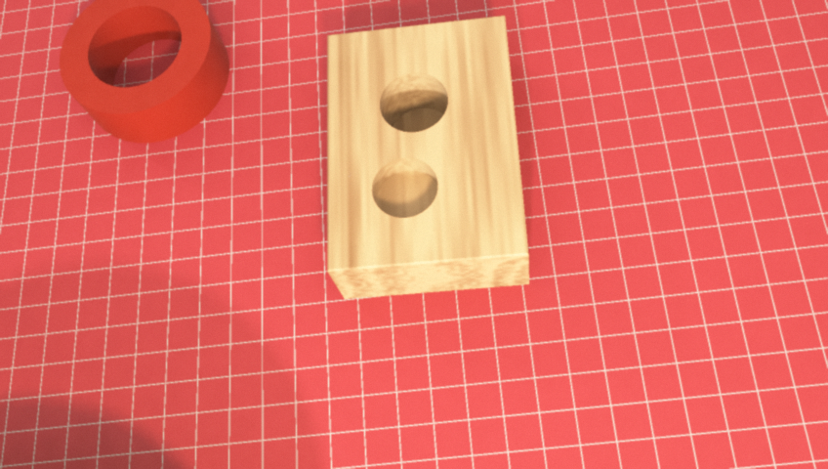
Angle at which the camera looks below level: 66 deg
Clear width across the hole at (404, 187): 1.9 cm
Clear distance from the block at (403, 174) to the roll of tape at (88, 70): 4.0 cm
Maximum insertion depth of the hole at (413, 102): 2.0 cm
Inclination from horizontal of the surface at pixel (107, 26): 88 deg
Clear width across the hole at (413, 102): 2.0 cm
